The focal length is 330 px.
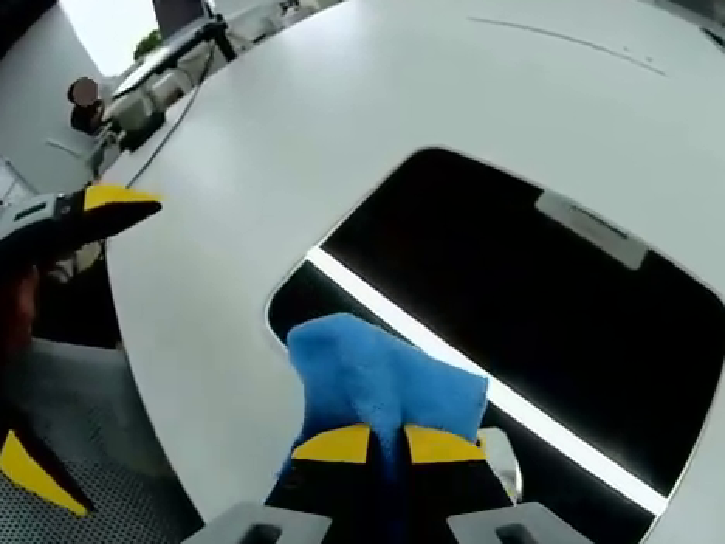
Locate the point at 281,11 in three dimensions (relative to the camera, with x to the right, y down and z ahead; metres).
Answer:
(-1.266, -3.962, 3.700)

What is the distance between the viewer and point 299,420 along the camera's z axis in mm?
147

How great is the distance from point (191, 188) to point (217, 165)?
0.120 ft

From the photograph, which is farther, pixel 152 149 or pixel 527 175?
pixel 152 149

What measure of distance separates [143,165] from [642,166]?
0.603 metres

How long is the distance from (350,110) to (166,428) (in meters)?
0.296

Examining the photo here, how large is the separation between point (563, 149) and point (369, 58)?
271 mm

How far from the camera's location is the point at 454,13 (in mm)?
390

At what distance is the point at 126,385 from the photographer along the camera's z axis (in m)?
0.189

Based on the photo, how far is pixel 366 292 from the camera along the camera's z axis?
0.167m

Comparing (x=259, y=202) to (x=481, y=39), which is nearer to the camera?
(x=259, y=202)

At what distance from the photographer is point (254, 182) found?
261 mm

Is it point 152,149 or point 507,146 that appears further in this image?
point 152,149

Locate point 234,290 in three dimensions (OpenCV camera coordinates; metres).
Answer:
(-0.084, 0.012, 0.204)

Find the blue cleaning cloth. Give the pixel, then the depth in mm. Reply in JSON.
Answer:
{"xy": [377, 385], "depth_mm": 119}

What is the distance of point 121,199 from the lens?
0.143m

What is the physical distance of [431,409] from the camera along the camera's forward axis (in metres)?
0.114

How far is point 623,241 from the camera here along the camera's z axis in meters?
0.134
